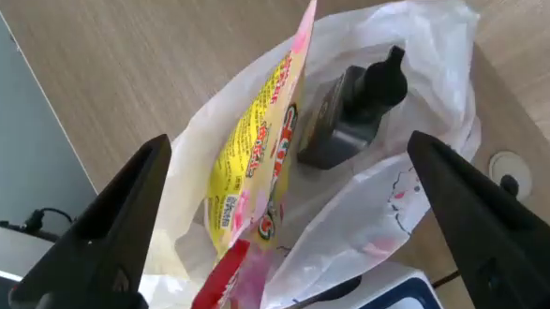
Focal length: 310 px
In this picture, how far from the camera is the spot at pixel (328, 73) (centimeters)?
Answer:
That's 29.8 centimeters.
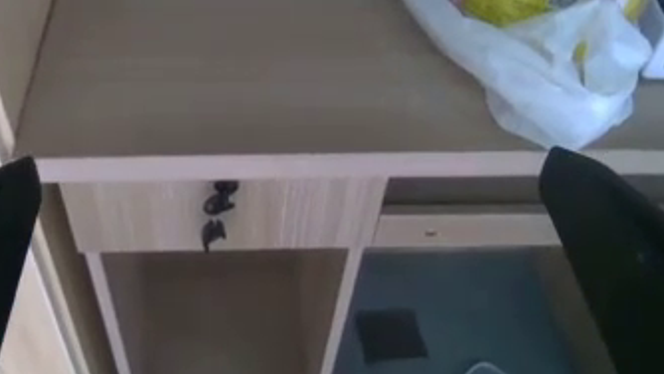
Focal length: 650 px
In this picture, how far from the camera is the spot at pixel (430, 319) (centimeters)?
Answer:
That's 122.5 centimeters.
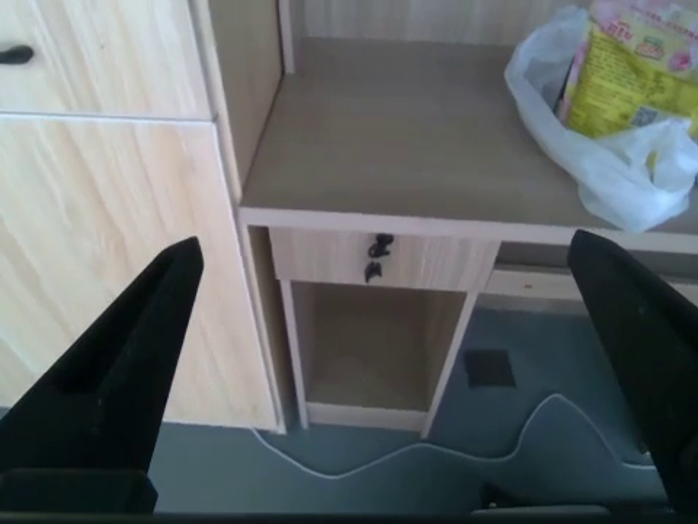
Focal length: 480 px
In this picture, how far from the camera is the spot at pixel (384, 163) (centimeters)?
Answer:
That's 61.8 centimeters.
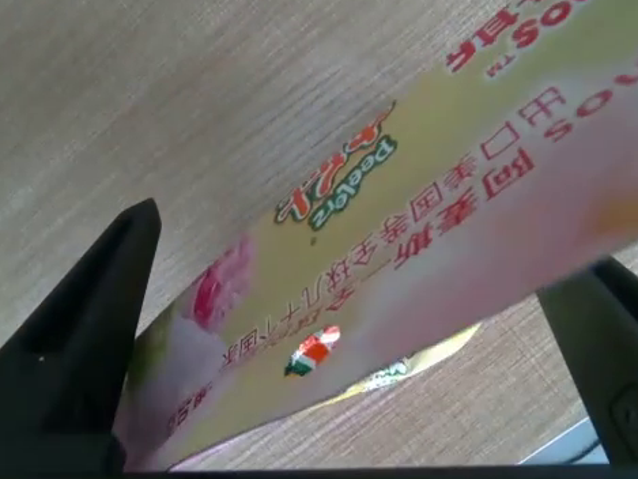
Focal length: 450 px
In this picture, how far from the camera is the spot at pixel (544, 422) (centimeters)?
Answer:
That's 20.4 centimeters.
